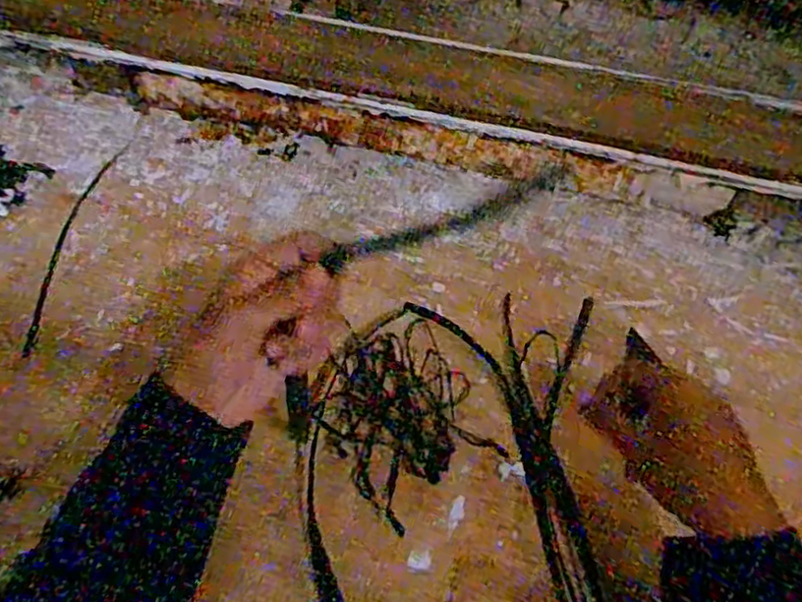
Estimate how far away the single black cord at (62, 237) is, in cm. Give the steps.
Opposite edges: (122, 147), (22, 357)
Real span ≈ 18.7 cm
Span in pixels = sqrt((122 - 22)^2 + (357 - 147)^2) = 233 px
Focal length ≈ 660 px
Distance from the camera = focal length * real span / span in pixels = 660 * 18.7 / 233 = 53.0 cm
